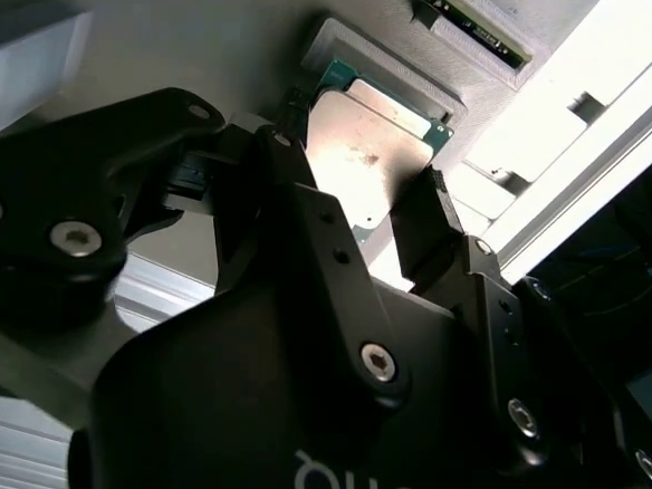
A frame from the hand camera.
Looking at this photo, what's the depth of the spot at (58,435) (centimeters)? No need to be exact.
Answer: 31 centimeters
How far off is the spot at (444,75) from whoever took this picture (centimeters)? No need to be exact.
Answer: 16 centimeters
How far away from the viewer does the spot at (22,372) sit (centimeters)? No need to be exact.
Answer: 6 centimeters
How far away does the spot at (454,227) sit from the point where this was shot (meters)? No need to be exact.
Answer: 0.14 meters
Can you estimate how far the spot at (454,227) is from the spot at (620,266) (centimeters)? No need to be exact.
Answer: 138 centimeters
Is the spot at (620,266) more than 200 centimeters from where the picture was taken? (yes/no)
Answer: no
